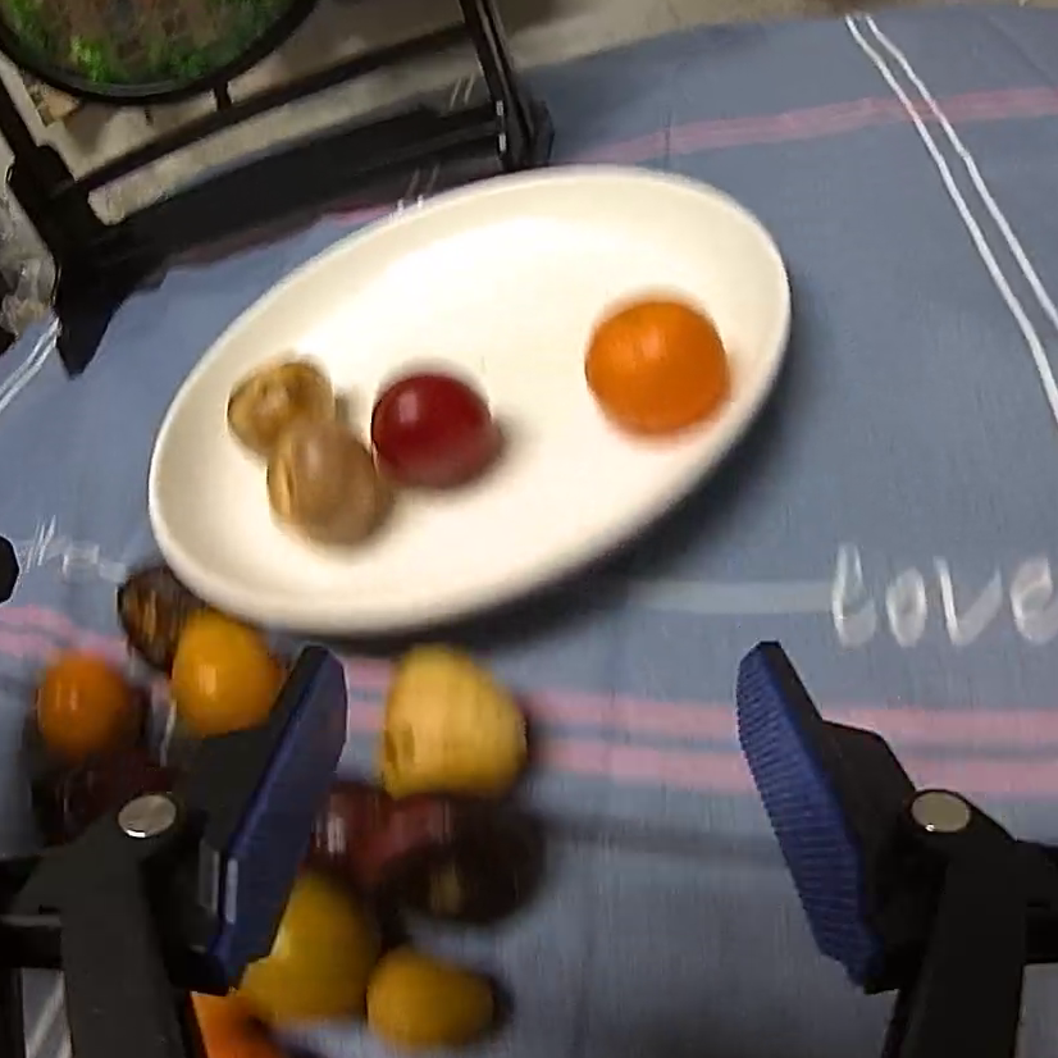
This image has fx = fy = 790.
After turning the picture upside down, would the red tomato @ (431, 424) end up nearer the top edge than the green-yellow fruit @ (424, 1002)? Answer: no
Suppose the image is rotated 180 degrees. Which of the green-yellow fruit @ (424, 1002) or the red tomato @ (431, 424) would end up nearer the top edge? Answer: the green-yellow fruit
